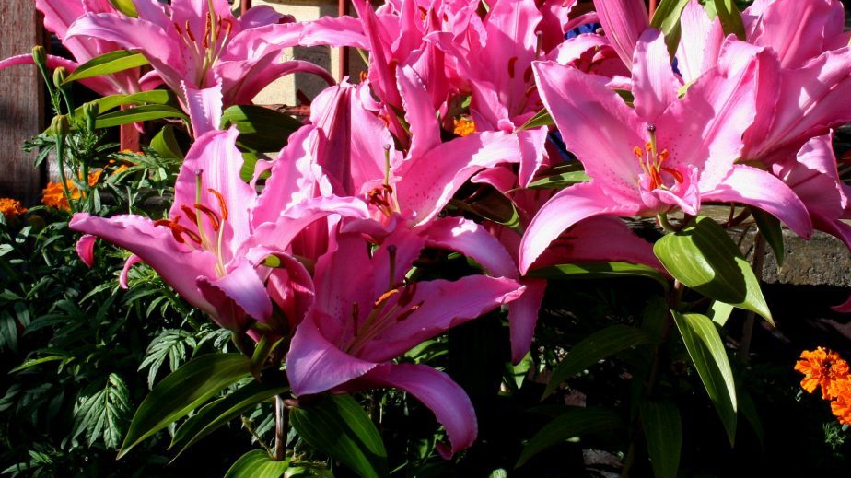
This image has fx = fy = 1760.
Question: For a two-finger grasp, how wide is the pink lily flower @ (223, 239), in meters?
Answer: About 0.152 meters, judging by the image.

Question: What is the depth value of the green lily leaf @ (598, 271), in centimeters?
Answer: It's 119.9 centimeters away.

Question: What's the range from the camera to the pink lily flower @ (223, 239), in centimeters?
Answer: 115.0 centimeters from the camera.

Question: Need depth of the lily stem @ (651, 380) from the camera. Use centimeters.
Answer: Roughly 128.3 centimeters.

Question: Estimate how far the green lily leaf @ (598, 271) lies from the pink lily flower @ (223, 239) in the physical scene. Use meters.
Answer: They're about 0.256 meters apart.

